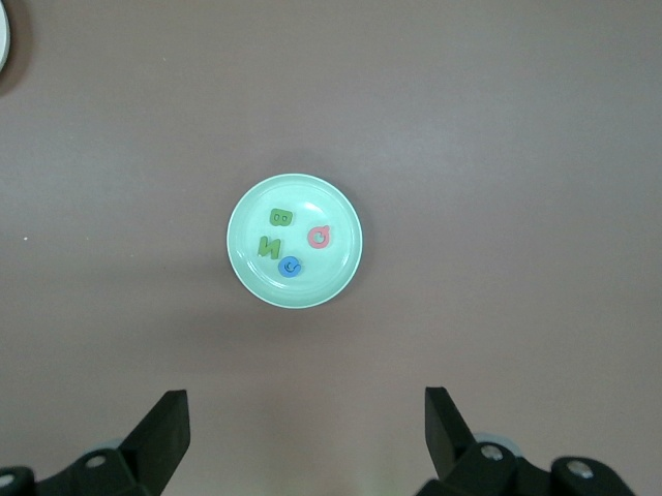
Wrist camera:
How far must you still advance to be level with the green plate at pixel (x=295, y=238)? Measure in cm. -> The green plate: 44.6 cm.
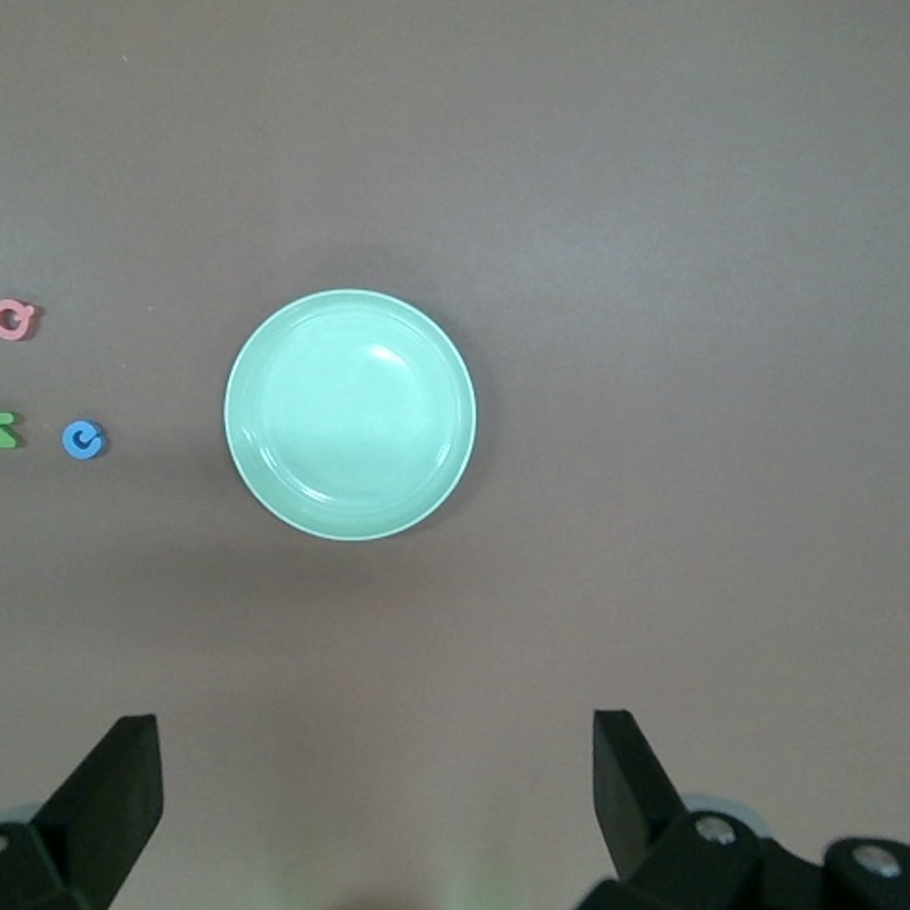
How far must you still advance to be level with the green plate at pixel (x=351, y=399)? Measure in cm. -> The green plate: 44.1 cm.
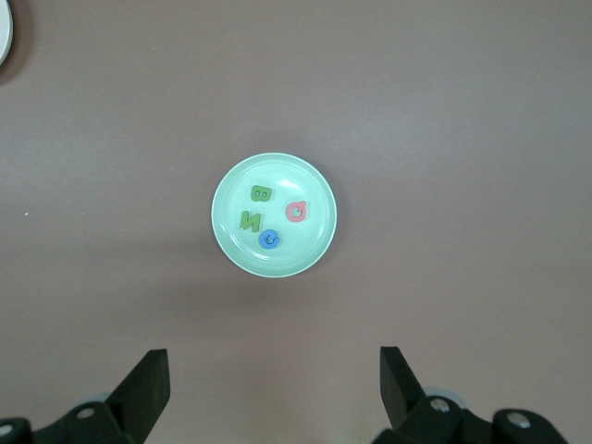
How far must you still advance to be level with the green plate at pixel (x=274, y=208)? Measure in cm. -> The green plate: 42.8 cm.
